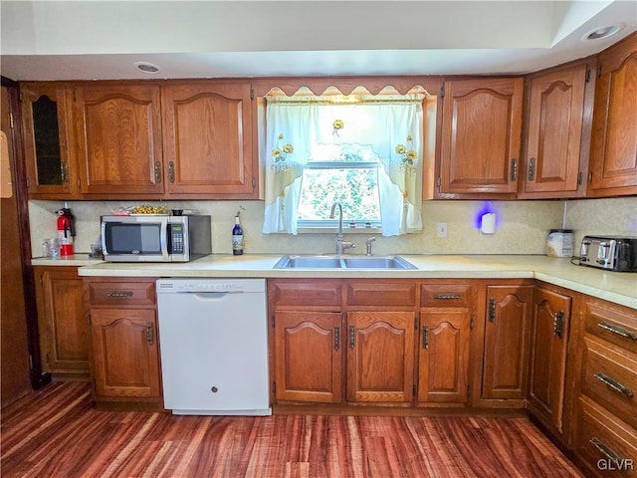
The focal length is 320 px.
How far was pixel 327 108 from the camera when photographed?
7.82 ft

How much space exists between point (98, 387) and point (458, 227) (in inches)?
106

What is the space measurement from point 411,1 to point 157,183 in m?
1.89

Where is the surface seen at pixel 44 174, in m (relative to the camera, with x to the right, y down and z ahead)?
(-1.92, -0.45, 2.25)

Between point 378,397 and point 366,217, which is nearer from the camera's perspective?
point 378,397

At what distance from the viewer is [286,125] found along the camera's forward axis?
7.77 ft

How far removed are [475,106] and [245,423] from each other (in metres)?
2.47

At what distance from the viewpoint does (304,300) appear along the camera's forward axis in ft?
6.26

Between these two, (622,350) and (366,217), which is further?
(366,217)

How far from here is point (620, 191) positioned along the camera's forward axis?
1.70 metres

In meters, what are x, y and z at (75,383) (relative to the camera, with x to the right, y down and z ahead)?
(-1.81, 1.07, 2.39)

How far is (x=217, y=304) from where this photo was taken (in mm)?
1891

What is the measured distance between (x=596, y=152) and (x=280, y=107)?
1.99 metres

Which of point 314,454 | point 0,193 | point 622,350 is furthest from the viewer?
point 0,193

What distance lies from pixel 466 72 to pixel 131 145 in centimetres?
225

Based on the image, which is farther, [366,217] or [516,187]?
[366,217]

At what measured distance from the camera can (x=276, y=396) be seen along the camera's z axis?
1976 millimetres

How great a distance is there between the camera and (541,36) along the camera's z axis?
1.69m

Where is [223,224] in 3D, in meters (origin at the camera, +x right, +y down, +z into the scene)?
(-0.75, -0.11, 2.53)

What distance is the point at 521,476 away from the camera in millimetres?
1554

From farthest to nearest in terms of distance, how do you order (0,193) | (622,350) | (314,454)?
1. (0,193)
2. (314,454)
3. (622,350)

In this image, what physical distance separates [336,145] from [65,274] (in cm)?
217

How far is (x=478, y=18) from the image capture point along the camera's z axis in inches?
66.6
